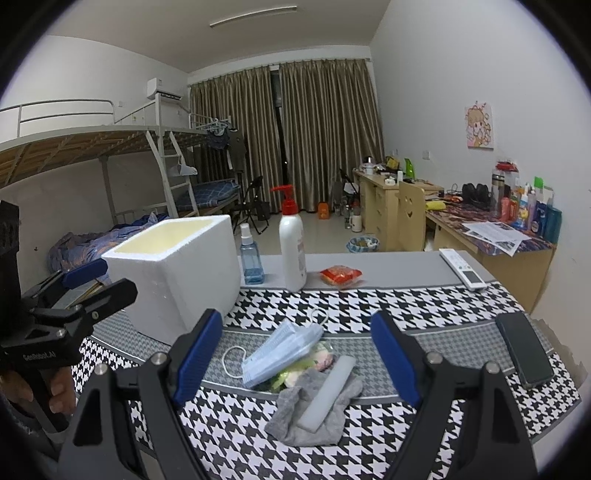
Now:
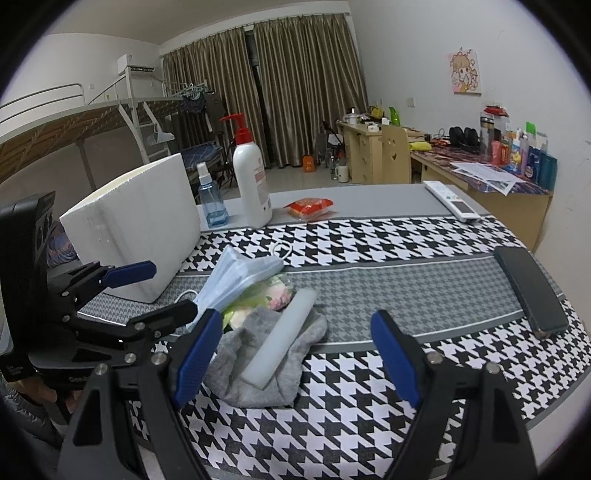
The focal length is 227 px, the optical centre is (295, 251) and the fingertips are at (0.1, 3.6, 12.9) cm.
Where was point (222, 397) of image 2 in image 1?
[282, 439]
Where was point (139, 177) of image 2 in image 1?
[197, 240]
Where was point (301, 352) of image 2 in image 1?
[344, 405]
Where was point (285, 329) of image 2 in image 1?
[331, 387]
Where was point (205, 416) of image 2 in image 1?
[263, 454]
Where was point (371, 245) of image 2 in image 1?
[394, 315]
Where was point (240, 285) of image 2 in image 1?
[298, 353]
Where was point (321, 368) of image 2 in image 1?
[358, 416]
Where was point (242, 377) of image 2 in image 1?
[297, 424]
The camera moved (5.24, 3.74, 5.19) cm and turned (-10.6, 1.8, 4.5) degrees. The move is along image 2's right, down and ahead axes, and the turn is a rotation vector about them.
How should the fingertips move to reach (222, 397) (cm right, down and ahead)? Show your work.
In image 1: (282, 439)
Lens distortion: too large to triangulate
Depth by eye ≈ 14.5 cm
Right of the camera ≈ -5.8 cm
Down from the camera ≈ 11.5 cm
From the fingertips = (right, down, depth) - fingertips = (-5.8, 11.5, 14.5) - (0.1, 3.6, 12.9) = (-5.9, 7.9, 1.6) cm
Between the fingers? no
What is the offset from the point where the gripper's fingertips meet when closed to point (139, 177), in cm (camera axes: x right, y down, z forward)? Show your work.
In image 1: (197, 240)
Lens distortion: too large to triangulate
Depth by eye ≈ 22.8 cm
Right of the camera ≈ -20.0 cm
Down from the camera ≈ -9.4 cm
From the fingertips = (right, down, depth) - fingertips = (-20.0, -9.4, 22.8) - (0.1, 3.6, 12.9) = (-20.1, -13.0, 9.9) cm
Between the fingers? no
